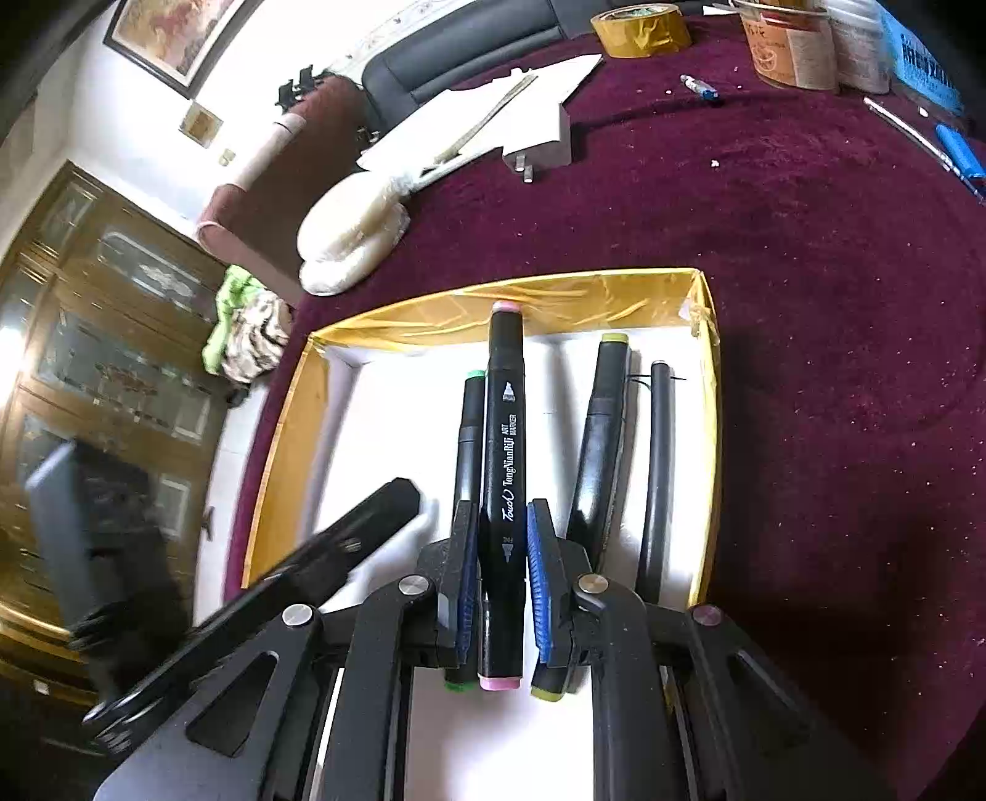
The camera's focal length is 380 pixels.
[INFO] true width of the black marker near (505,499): 1.3 centimetres
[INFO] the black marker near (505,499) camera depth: 11.9 centimetres
